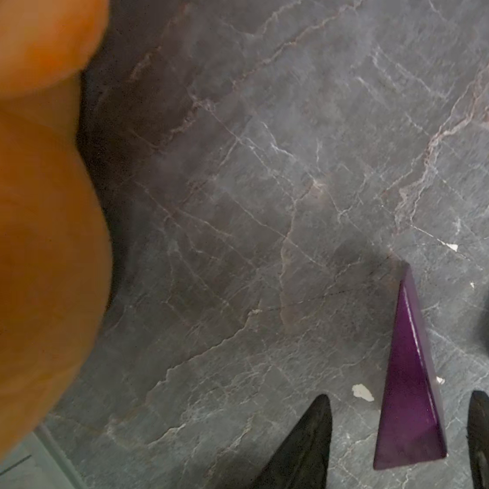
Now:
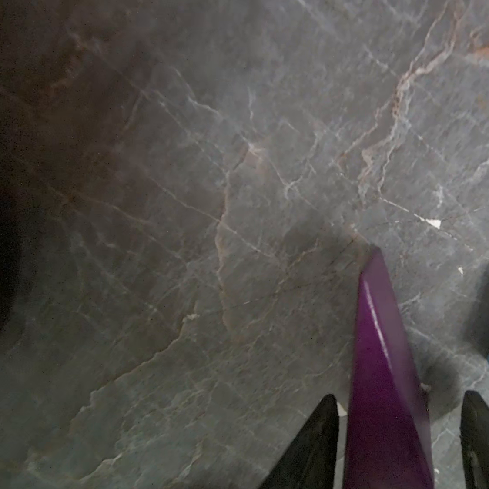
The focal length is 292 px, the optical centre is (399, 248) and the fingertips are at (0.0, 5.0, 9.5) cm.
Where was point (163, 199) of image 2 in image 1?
[244, 218]
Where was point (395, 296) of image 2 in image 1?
[419, 303]
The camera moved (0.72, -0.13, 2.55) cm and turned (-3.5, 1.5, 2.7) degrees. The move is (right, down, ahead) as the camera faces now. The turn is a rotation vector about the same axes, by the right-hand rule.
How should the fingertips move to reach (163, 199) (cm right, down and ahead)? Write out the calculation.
Same point in image 1: (244, 218)
Lens distortion: small
Without the rotation = (244, 218) rotated by (3.5, -1.5, -2.7) degrees = (231, 207)
Parallax in x = 231 − 163 = 68 px
Pixels from centre = 231 − 399 = -168 px
Depth = (focal length × move right − pixels from centre × move ahead) ÷ parallax = (292 × 0.72 − (-168) × 2.55) ÷ 68 = (210.24 − (-428.4)) ÷ 68 = 638.64 ÷ 68 = 9.4 cm
Right of the camera = (x − centre x) × depth ÷ focal length = (163 − 399) × 9.4 ÷ 292 = -7.6 cm
Down from the camera = (y − centre y) × depth ÷ focal length = (199 − 248) × 9.4 ÷ 292 = -1.6 cm
Offset = (right, down, depth) − fingertips = (-7.6, -1.6, 9.4) − (0.0, 5.0, 9.5) = (-7.6, -6.6, -0.1) cm
Between the fingers? no
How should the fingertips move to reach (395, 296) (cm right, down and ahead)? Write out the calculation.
Same point in image 1: (419, 303)
Lens distortion: small
Without the rotation = (419, 303) rotated by (3.5, -1.5, -2.7) degrees = (413, 284)
Parallax in x = 413 − 395 = 18 px
Pixels from centre = 413 − 399 = 14 px
Depth = (focal length × move right − pixels from centre × move ahead) ÷ parallax = (292 × 0.72 − 14 × 2.55) ÷ 18 = (210.24 − 35.7) ÷ 18 = 174.54 ÷ 18 = 9.7 cm
Right of the camera = (x − centre x) × depth ÷ focal length = (395 − 399) × 9.7 ÷ 292 = -0.1 cm
Down from the camera = (y − centre y) × depth ÷ focal length = (296 − 248) × 9.7 ÷ 292 = 1.6 cm
Offset = (right, down, depth) − fingertips = (-0.1, 1.6, 9.7) − (0.0, 5.0, 9.5) = (-0.1, -3.4, 0.2) cm
Between the fingers? no
